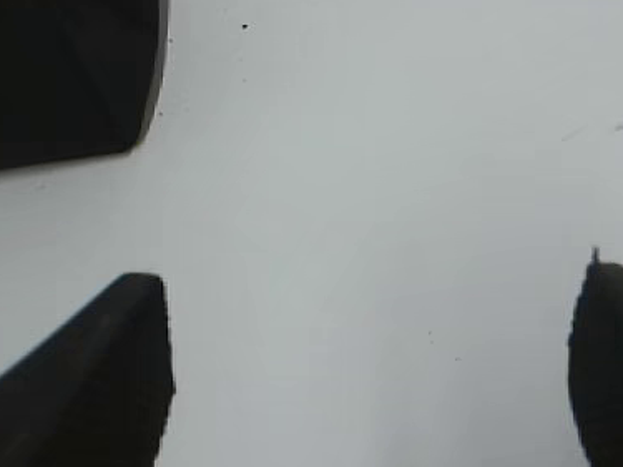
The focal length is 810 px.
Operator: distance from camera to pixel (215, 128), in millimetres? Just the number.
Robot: 439
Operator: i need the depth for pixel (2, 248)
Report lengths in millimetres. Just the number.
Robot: 427
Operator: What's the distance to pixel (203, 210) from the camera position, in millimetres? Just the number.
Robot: 416
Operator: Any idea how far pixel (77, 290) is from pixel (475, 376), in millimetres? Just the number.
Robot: 194
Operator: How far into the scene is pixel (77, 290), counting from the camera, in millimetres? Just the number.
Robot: 407
